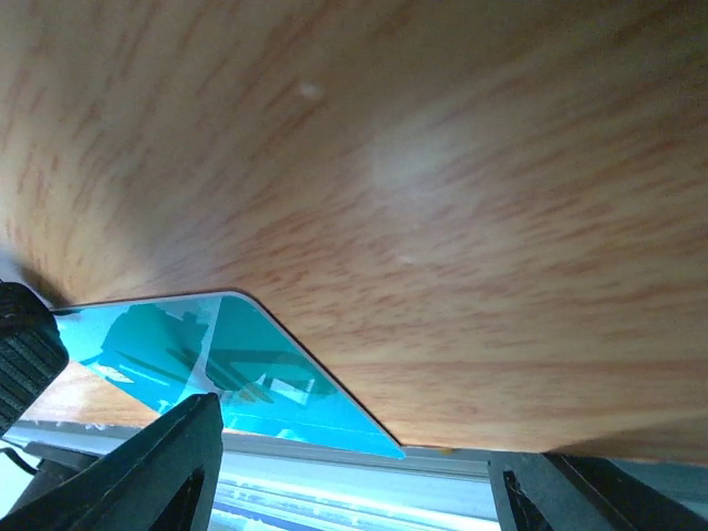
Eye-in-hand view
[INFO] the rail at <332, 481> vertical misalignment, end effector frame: Down 5.4cm
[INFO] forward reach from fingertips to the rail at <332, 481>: 2.5cm
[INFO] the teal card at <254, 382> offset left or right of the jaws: Left 1.9cm
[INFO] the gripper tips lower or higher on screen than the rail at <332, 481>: Higher
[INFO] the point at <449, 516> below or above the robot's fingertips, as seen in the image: Below
